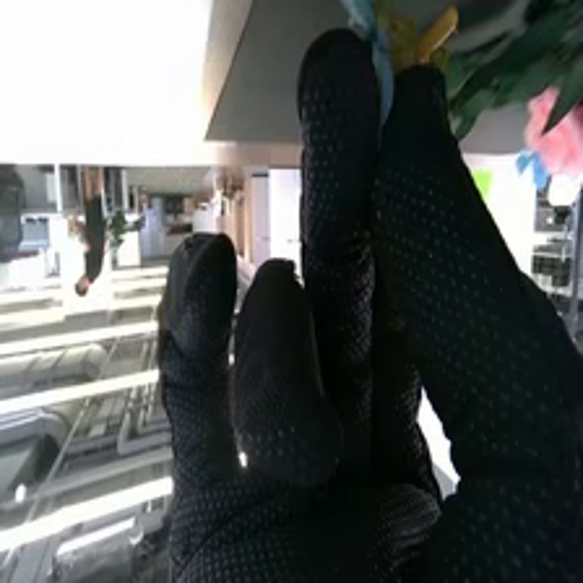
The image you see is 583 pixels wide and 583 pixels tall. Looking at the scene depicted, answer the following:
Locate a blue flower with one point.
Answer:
(381, 58)

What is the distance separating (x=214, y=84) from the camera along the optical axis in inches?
5.96

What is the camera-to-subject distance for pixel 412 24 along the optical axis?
107 mm

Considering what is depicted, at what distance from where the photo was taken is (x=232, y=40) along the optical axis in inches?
4.57

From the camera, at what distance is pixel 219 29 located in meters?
0.111

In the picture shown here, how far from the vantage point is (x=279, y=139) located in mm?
251

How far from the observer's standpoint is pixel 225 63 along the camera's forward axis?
0.437 ft
